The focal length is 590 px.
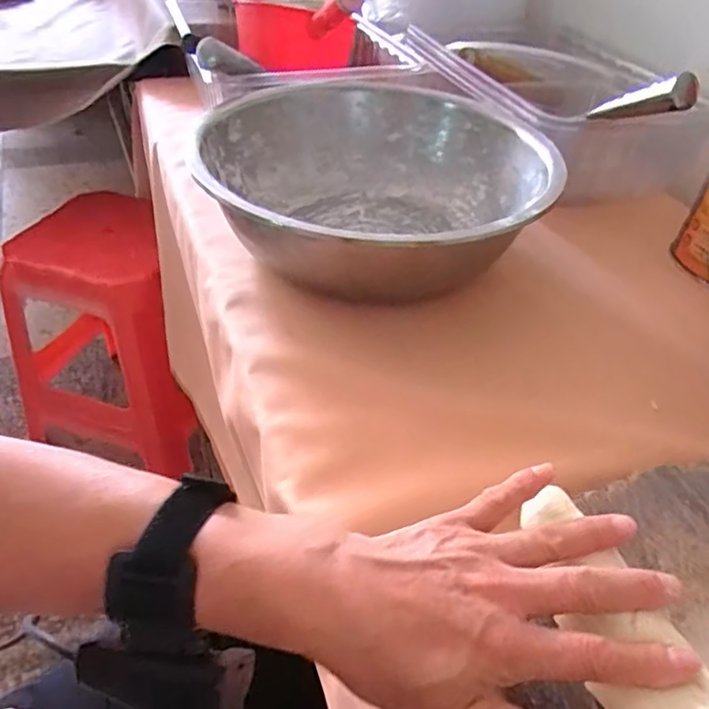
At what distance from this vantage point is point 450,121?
65.5cm

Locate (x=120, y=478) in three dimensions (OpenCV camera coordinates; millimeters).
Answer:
(-107, 57, 272)

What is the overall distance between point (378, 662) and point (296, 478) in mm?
172

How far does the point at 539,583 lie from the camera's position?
253 mm

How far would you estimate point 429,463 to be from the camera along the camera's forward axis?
0.41 meters

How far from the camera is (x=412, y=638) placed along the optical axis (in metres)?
0.23

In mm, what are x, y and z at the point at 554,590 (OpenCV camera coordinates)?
(85, 101, 253)

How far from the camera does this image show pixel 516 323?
22.41 inches

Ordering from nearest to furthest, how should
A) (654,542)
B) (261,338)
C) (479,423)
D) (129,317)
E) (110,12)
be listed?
1. (654,542)
2. (479,423)
3. (261,338)
4. (129,317)
5. (110,12)

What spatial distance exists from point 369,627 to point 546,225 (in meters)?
0.46

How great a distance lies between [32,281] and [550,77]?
860 millimetres

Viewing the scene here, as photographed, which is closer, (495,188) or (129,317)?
(495,188)

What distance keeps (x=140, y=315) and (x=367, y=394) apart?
637 mm

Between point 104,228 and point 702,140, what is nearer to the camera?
point 702,140

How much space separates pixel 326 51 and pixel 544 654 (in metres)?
0.83

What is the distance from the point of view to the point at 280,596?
0.24 meters

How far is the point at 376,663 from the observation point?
9.08 inches

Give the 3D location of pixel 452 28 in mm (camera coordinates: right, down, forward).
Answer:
(154, -512, 933)

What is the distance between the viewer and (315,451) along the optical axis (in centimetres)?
40.7

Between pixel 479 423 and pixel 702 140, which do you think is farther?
pixel 702 140

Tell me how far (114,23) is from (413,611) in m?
1.31

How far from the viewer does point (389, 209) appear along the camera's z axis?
26.66 inches

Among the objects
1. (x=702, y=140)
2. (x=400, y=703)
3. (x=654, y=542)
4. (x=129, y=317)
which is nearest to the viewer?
(x=400, y=703)
